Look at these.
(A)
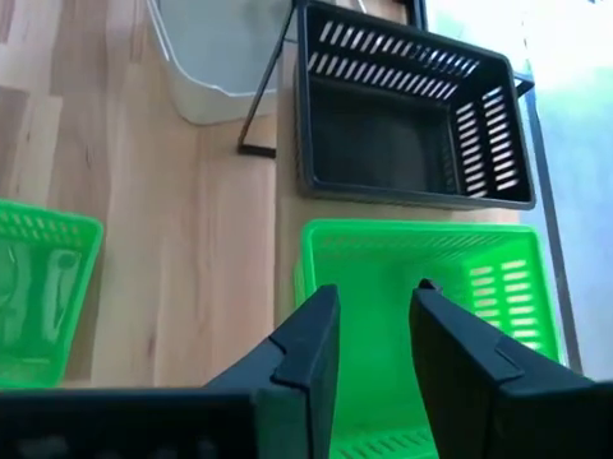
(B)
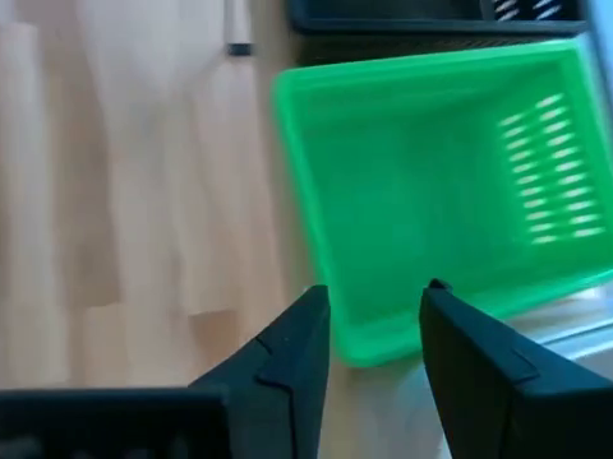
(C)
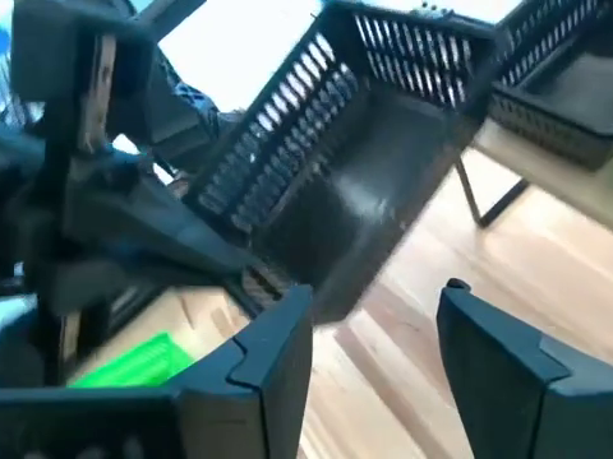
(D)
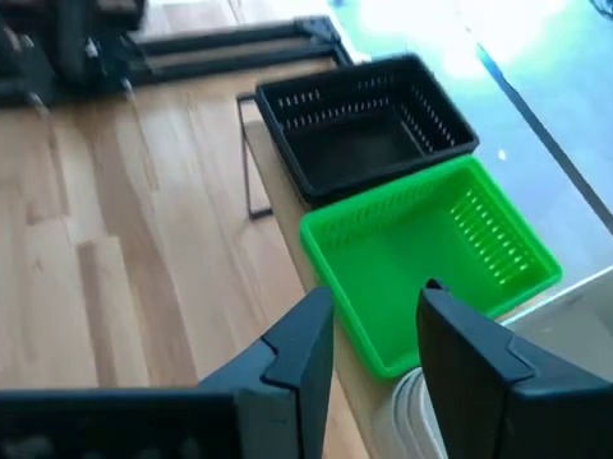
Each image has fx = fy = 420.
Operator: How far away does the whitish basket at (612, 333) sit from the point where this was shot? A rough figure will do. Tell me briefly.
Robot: Looks like 27 cm.
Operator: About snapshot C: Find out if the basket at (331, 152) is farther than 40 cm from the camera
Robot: No.
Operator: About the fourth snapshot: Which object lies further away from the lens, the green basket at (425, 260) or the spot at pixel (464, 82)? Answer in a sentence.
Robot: It would be the spot at pixel (464, 82).
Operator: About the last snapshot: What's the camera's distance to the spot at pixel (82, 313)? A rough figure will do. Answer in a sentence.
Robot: I'd estimate 44 cm.
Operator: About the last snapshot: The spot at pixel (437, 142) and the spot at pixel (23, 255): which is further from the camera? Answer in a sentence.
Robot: The spot at pixel (23, 255) is farther.
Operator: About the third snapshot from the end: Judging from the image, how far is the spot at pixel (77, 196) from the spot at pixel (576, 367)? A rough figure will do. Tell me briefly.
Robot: Estimated: 35 cm.
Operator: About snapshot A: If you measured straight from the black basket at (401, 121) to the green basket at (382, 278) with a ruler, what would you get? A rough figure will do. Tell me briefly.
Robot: Just about 13 cm.
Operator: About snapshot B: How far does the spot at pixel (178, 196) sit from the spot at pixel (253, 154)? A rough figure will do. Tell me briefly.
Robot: Just about 7 cm.
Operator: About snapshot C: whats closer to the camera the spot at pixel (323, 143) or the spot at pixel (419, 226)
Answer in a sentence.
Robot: It looks like the spot at pixel (323, 143) is nearer.
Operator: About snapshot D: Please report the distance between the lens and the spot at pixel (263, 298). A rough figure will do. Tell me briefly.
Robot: Close to 47 cm.
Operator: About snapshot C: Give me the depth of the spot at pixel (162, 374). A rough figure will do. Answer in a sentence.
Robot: I'd say 47 cm.
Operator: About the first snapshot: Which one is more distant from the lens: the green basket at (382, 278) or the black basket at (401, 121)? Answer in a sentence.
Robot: The black basket is the more distant one.
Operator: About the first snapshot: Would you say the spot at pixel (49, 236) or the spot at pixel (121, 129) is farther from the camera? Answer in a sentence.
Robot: The spot at pixel (121, 129) is further.
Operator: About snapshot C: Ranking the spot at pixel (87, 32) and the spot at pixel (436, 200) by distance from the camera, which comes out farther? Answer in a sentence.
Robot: The more distant is the spot at pixel (436, 200).
